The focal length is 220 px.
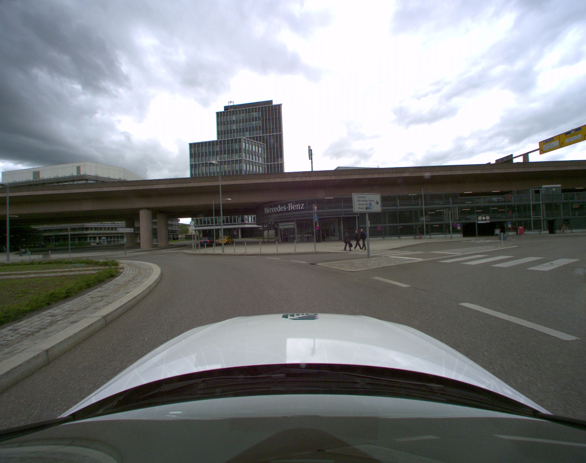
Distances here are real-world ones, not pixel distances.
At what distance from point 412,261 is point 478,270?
2865 millimetres

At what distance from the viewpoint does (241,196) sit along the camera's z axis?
134 ft

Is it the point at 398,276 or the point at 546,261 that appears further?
the point at 546,261

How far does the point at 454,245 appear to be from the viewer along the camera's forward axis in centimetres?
1964

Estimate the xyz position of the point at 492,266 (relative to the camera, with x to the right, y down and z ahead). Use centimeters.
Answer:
(732, 136, 824)

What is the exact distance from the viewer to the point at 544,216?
3501 centimetres

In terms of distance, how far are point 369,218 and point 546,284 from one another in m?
29.7

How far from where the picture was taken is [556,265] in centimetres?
799

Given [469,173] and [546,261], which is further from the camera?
[469,173]

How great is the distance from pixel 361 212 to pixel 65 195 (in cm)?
5449

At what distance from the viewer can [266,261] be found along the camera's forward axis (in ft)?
42.6

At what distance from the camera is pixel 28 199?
41.3 m

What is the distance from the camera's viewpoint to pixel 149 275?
7.86 meters

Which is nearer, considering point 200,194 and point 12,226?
point 200,194

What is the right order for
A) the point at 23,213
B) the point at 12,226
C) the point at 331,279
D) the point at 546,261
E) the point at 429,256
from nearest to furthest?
the point at 331,279
the point at 546,261
the point at 429,256
the point at 23,213
the point at 12,226

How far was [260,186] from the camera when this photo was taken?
39.3 m

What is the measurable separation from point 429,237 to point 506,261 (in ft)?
92.0

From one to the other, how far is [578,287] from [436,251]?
9.61 m

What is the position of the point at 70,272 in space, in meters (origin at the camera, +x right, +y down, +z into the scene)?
(-9.56, 1.77, 9.26)

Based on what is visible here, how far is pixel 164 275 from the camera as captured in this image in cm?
895

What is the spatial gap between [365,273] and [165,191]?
138 ft

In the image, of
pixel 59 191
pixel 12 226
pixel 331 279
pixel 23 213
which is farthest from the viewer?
pixel 12 226

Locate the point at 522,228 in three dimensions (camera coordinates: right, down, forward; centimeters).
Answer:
(3539, -23, 3439)
